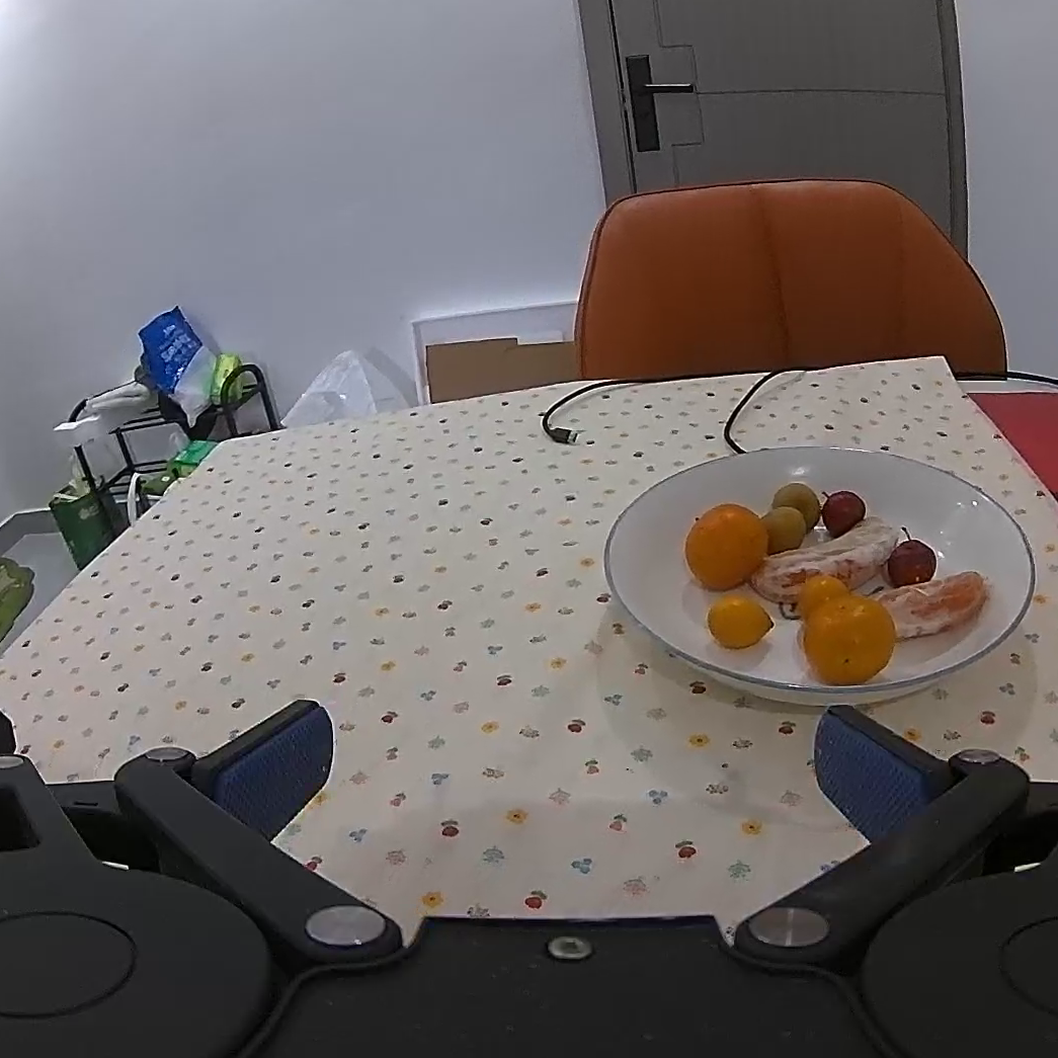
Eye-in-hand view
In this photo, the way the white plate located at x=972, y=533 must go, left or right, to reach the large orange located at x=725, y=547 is left.
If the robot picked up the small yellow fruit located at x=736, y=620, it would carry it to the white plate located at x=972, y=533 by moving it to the right in the frame.
